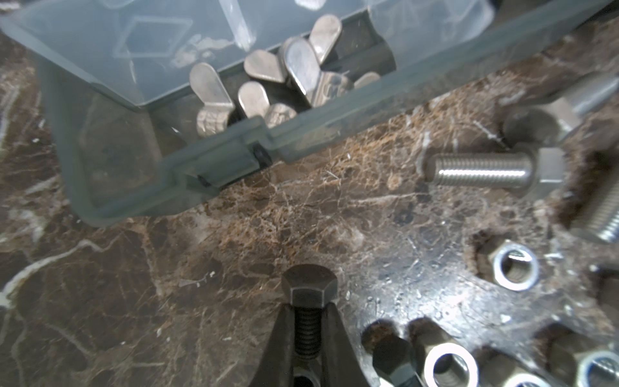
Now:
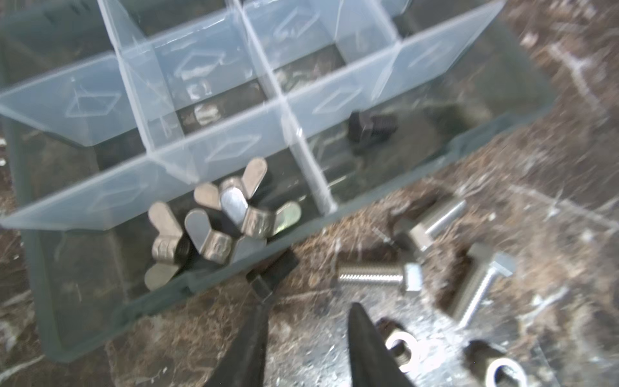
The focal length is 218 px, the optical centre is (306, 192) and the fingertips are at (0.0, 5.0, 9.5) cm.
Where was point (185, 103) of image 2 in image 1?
out of view
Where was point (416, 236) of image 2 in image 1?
[558, 113]
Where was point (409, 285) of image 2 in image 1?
[545, 175]
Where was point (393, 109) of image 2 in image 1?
out of view
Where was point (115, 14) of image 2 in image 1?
out of view
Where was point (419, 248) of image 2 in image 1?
[560, 129]
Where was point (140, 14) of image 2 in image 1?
out of view
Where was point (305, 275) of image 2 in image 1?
[383, 174]
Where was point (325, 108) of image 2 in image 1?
out of view
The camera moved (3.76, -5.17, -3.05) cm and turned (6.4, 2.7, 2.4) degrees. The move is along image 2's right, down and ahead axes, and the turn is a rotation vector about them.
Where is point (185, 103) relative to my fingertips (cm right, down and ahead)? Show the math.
In image 1: out of view, so can't triangulate
Depth by eye ≈ 17.2 cm
Right of the camera ≈ -9.6 cm
Down from the camera ≈ -6.6 cm
From the fingertips = (right, down, depth) − fingertips = (-9.6, -6.6, 17.2) − (0.0, 5.0, 9.5) = (-9.6, -11.6, 7.7) cm
Would closing now pinch that exact spot? no
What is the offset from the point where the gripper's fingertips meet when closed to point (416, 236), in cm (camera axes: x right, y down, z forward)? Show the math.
In image 1: (558, 113)
Lens distortion: small
Without the rotation = (558, 113) rotated by (-6.4, -2.7, -2.4) degrees = (525, 133)
Shift in x = 525 − 416 = 109 px
Pixels from centre = 525 − 306 = 219 px
Depth = (focal length × move right − pixels from centre × move ahead) ÷ shift = (218 × 3.76 − 219 × (-3.05)) ÷ 109 = (819.68 − (-667.95)) ÷ 109 = 1487.63 ÷ 109 = 13.6 cm
Right of the camera ≈ 6.8 cm
Down from the camera ≈ 2.6 cm
From the fingertips = (right, down, depth) − fingertips = (6.8, 2.6, 13.6) − (0.0, 5.0, 9.5) = (6.8, -2.4, 4.1) cm
Would closing now pinch that exact spot? no
